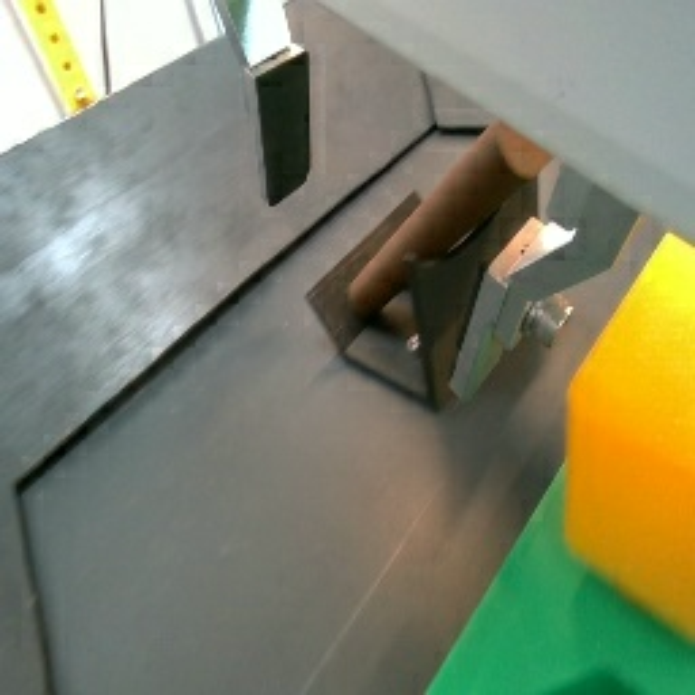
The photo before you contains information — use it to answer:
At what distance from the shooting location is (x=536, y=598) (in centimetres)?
11.7

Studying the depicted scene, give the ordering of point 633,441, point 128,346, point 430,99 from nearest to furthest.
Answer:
1. point 633,441
2. point 128,346
3. point 430,99

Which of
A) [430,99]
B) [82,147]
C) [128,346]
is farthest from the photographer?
[430,99]

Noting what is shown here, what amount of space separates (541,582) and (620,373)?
54mm

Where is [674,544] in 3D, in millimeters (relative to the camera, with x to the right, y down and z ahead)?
(68, 29, 85)

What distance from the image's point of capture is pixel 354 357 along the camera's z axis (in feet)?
0.929

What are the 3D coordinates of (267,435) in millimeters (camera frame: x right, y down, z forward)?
(-46, 41, 271)

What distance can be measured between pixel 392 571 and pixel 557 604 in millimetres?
87

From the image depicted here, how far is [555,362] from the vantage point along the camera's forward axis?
0.777ft

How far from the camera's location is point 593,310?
253mm

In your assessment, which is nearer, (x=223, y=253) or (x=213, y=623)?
(x=213, y=623)

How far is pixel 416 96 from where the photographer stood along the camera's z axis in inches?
20.76

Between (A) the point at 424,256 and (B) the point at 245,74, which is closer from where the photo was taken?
(B) the point at 245,74

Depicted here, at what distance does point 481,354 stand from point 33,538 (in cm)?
30.4

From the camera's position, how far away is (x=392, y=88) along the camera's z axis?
0.518 metres

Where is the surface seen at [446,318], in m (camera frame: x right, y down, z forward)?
(0.056, -0.012, 0.225)

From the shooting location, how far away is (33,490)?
310 mm

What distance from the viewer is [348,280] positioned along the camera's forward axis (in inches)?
11.93

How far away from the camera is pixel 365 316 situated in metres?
0.298

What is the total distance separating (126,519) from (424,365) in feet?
0.640

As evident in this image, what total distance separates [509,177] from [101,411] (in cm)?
32.1

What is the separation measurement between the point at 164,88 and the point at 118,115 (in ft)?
0.168

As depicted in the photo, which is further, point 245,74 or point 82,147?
point 82,147
